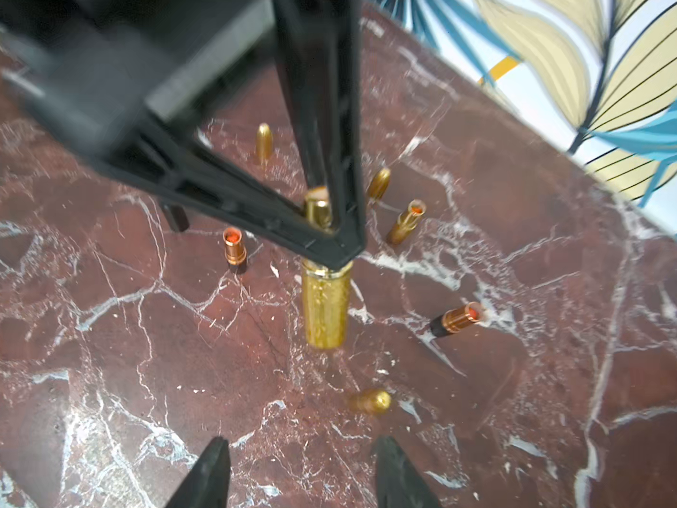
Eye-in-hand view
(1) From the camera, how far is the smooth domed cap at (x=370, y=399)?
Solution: 0.247 metres
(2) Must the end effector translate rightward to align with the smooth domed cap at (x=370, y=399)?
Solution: Yes
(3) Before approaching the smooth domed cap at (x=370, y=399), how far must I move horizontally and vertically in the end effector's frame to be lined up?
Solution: 0.053 metres to the right, then 0.105 metres down
